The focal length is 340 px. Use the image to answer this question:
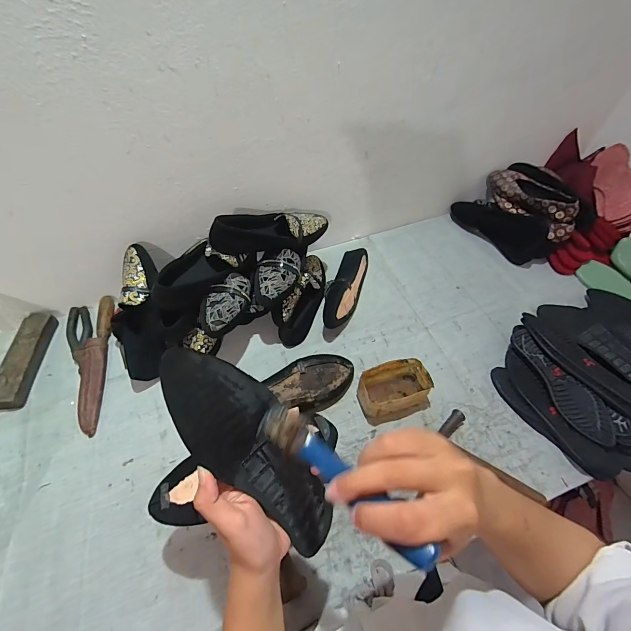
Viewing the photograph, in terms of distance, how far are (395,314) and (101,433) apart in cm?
62.8

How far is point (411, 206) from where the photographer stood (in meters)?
0.912

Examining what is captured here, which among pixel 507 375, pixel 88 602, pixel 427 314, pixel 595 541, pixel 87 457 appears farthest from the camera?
pixel 427 314

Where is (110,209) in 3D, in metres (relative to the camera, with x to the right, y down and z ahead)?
(-0.372, -0.193, 0.609)

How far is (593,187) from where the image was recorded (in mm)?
898

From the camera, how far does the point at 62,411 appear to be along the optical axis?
62.4 cm

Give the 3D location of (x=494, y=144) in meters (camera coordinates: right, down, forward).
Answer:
(0.517, -0.492, 0.968)

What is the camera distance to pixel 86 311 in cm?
74.4

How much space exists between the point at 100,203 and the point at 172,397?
508mm

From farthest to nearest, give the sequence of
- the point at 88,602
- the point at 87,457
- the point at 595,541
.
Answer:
the point at 87,457 → the point at 88,602 → the point at 595,541

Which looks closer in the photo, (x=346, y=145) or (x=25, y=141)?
(x=25, y=141)

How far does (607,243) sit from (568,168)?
0.262m

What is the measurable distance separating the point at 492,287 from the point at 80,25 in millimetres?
872

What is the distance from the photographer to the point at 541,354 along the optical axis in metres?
0.651

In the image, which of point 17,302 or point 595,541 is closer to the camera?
point 595,541

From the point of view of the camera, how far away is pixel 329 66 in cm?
56.6

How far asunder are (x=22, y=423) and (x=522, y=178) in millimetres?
1201

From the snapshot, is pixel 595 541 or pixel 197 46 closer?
pixel 595 541

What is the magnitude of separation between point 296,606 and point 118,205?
69.9 cm

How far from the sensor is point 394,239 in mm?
928

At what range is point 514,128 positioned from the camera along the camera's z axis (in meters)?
0.925

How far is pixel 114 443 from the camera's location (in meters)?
0.588

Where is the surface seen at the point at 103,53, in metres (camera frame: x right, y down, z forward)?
(-0.281, -0.348, 0.445)
